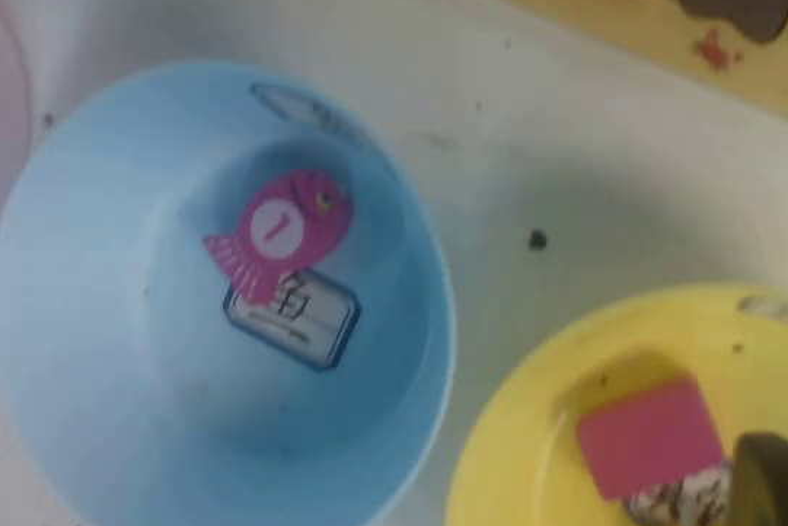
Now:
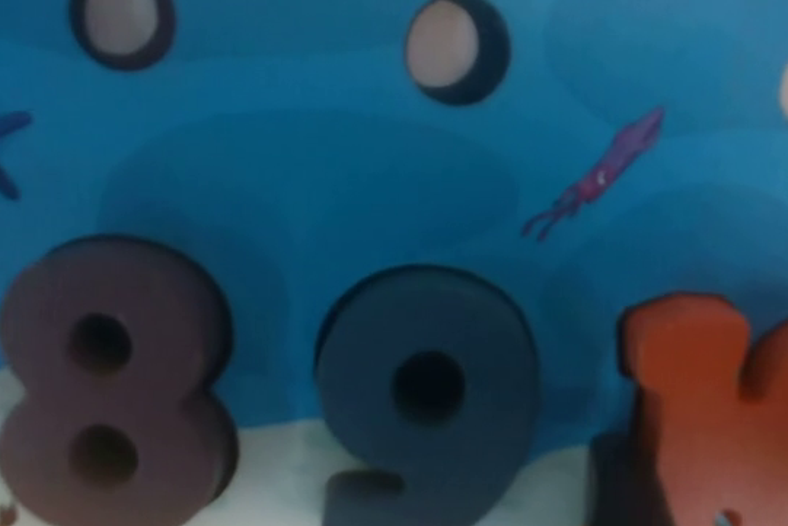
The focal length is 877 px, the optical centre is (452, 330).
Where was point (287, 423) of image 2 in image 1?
out of view
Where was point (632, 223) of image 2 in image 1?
out of view
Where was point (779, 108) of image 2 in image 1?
out of view
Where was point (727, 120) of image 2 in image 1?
out of view
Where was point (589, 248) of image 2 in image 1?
out of view
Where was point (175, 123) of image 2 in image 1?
out of view
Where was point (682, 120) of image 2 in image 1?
out of view
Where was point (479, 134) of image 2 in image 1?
out of view
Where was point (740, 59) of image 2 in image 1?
out of view
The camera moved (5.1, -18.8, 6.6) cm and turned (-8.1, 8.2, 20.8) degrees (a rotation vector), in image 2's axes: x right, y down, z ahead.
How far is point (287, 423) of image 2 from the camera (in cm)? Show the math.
Same point in image 1: out of view, so can't triangulate
Depth by eye ≈ 12.6 cm
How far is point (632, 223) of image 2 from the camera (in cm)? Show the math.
Same point in image 1: out of view, so can't triangulate
Depth by eye ≈ 11.7 cm
